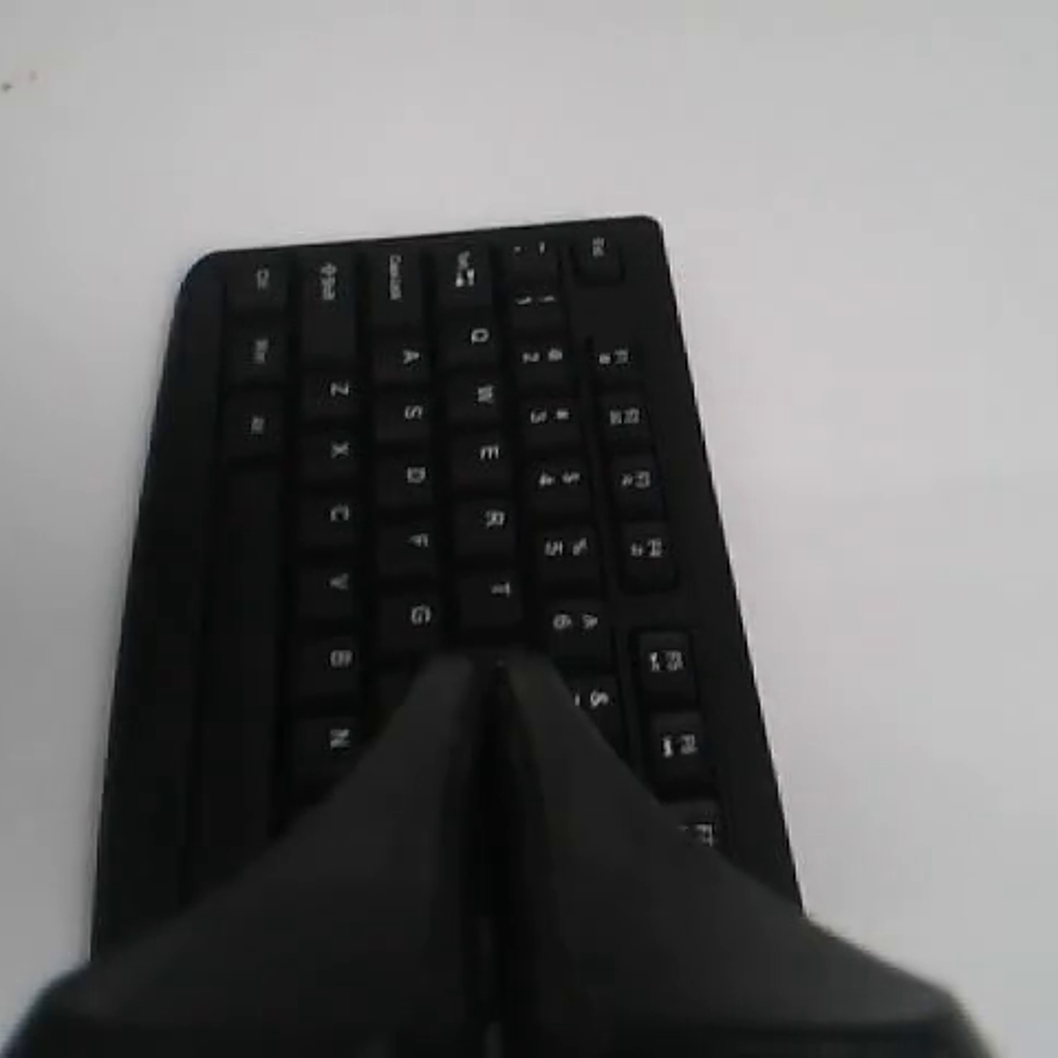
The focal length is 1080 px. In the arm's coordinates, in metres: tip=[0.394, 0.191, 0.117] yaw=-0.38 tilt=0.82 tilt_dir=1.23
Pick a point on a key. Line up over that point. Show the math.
Key: pixel (250, 413)
Going straight down, the gripper lands at: (490, 909)
Error right in the picture ≈ -0.063 m
Error up in the picture ≈ 0.118 m
Picture right, in the arm's axes = (cos(yaw), sin(yaw)) = (cos(-0.38), sin(-0.38)) = (0.929, -0.371)
Picture up, in the arm's axes = (-sin(yaw), cos(yaw)) = (0.371, 0.929)
Move = error right × picture right + error up × picture up = -0.063 × (0.929, -0.371) + 0.118 × (0.371, 0.929) = (-0.015, 0.133) m
Target = tip + move = (0.394, 0.191) + (-0.015, 0.133) = (0.379, 0.324) m
Length of the move = √((-0.015)² + 0.133²) = 0.134 m
Lined up before moving (within 0.02 m)? 0.134 ≥ 0.02, so no
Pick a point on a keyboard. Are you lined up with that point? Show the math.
Keyboard: pixel (426, 446)
Going straight down, the gripper lands at: (490, 909)
Error right in the picture ≈ -0.016 m
Error up in the picture ≈ 0.109 m
Picture right, in the arm's axes = (cos(yaw), sin(yaw)) = (cos(-0.38), sin(-0.38)) = (0.929, -0.371)
Picture up, in the arm's axes = (-sin(yaw), cos(yaw)) = (0.371, 0.929)
Move = error right × picture right + error up × picture up = -0.016 × (0.929, -0.371) + 0.109 × (0.371, 0.929) = (0.026, 0.107) m
Target = tip + move = (0.394, 0.191) + (0.026, 0.107) = (0.420, 0.298) m
Length of the move = √(0.026² + 0.107²) = 0.110 m
Lined up (within 0.02 m)? 0.110 ≥ 0.02, so no
